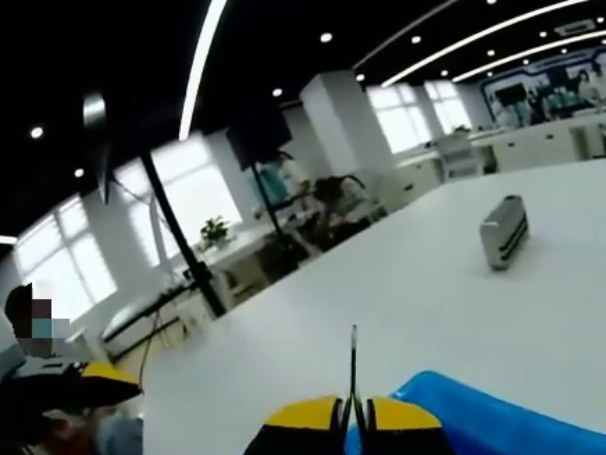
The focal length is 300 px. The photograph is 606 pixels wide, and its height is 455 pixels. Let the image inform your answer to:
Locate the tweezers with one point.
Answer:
[350,365]

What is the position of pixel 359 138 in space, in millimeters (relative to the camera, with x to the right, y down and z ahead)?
(760, -1270, 3971)

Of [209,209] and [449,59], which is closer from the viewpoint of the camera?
[209,209]

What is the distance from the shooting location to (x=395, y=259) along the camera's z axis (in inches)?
20.77

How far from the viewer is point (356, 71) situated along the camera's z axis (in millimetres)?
4389

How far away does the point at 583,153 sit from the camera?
63.51 inches

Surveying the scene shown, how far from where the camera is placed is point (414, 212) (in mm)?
826

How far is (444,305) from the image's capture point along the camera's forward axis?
0.309m

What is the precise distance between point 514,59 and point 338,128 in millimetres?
4103

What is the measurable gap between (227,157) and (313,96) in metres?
1.604

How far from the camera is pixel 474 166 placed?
240.0 centimetres

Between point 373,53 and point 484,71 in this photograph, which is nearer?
point 373,53

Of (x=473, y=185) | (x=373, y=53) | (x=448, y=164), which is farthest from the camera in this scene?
(x=373, y=53)

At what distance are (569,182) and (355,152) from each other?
3579mm

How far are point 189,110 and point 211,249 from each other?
1.746 m

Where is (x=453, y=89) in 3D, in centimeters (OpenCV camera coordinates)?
(320.8, -319.9, 543.3)

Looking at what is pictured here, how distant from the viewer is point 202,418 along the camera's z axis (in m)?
0.295

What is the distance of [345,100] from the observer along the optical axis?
12.856 feet
